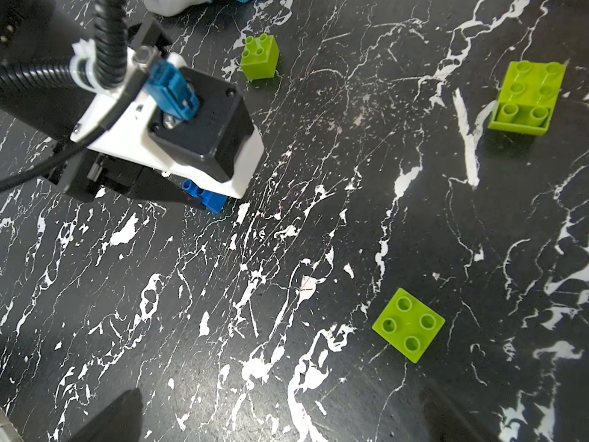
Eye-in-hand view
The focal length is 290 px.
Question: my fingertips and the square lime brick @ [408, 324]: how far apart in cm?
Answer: about 11.8 cm

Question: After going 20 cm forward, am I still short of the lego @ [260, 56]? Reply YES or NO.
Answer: YES

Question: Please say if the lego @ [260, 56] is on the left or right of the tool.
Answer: left

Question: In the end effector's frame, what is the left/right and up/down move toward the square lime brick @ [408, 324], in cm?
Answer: right by 7.8 cm, down by 3.8 cm

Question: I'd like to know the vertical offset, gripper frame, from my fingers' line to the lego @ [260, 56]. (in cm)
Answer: up by 11.3 cm

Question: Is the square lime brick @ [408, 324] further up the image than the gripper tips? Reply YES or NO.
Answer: YES

